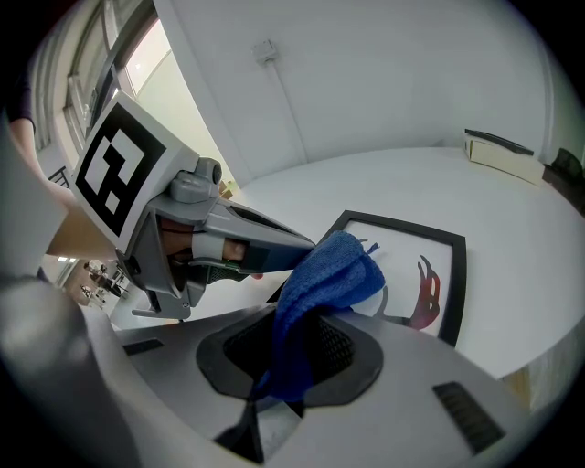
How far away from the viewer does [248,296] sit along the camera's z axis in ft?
0.527

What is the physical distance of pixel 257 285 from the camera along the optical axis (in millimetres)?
168

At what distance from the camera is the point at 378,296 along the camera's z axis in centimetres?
9.8

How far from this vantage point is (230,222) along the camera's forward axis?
0.296 feet

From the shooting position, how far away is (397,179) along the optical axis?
0.757 feet

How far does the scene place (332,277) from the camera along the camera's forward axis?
92mm

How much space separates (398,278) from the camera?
0.101m

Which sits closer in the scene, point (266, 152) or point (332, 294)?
point (332, 294)

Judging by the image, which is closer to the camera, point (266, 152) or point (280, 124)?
point (280, 124)

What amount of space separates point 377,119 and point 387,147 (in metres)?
0.120

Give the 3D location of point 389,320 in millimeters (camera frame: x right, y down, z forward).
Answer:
(73, 65, 81)

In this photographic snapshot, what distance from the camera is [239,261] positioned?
0.315 feet

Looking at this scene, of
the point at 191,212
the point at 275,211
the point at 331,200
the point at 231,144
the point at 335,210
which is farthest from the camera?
the point at 231,144

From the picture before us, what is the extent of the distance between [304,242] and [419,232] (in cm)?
12.5

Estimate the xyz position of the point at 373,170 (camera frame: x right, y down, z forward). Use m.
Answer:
(0.200, -0.158, 0.295)

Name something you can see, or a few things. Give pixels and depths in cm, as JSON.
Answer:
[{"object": "blue cloth", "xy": [322, 274], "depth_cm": 9.3}]

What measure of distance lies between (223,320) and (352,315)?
3.02 inches
